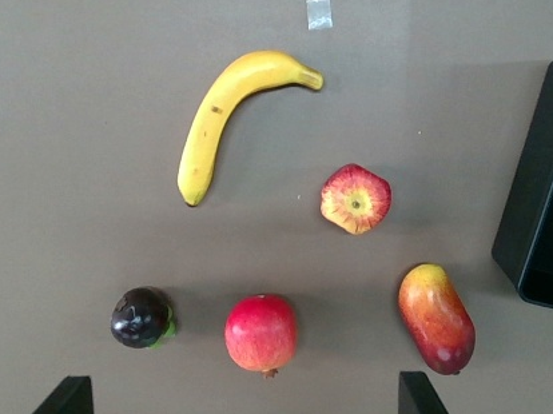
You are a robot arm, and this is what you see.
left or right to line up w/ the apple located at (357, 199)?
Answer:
For the apple located at (357, 199), it's right.
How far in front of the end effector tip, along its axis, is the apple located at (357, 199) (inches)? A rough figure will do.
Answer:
Something like 13 inches.
